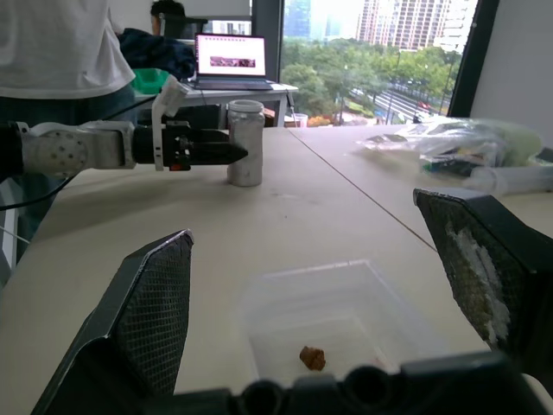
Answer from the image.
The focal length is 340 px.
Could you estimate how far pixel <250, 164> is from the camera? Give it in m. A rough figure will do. 0.47 m.
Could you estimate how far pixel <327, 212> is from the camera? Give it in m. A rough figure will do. 0.43 m.
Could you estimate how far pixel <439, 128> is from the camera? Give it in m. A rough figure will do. 0.62 m.
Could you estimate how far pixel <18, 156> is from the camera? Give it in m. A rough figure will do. 0.38 m.
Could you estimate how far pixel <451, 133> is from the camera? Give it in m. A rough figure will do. 0.59 m.
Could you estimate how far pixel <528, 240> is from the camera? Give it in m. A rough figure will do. 0.06 m.
